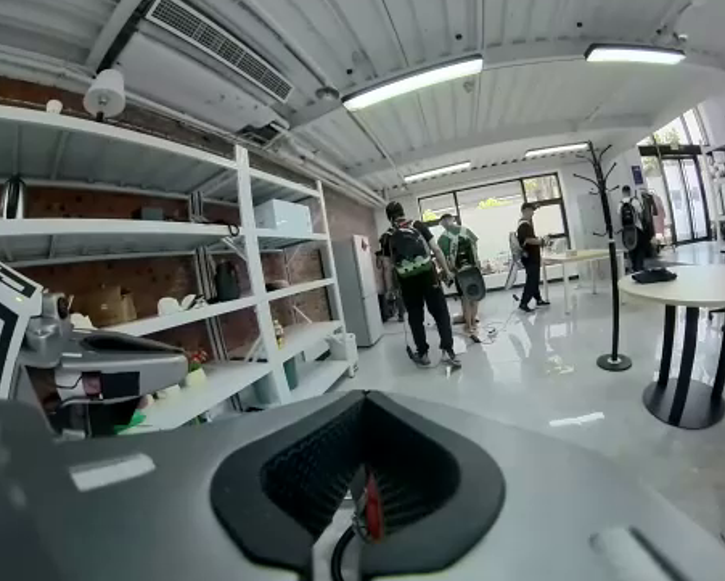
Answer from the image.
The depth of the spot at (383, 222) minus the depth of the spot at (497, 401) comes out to 4.24 meters.
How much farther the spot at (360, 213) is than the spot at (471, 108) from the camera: 2.56 meters.
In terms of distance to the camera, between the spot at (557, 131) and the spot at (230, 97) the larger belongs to the spot at (557, 131).
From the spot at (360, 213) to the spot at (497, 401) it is 4.45 meters.
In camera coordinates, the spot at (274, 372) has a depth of 1.41 meters.
